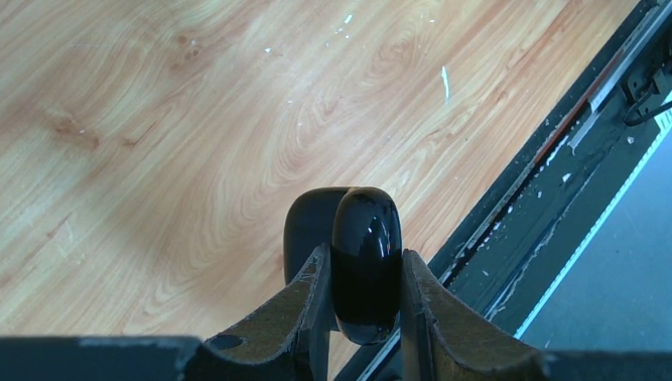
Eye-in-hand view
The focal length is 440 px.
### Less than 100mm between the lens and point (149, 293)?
no

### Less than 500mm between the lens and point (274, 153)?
yes

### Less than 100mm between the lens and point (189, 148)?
no

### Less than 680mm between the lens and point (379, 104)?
yes

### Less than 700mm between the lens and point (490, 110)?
yes

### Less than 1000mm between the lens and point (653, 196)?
yes

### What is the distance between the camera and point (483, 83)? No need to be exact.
The photo places point (483, 83) at a depth of 407mm.

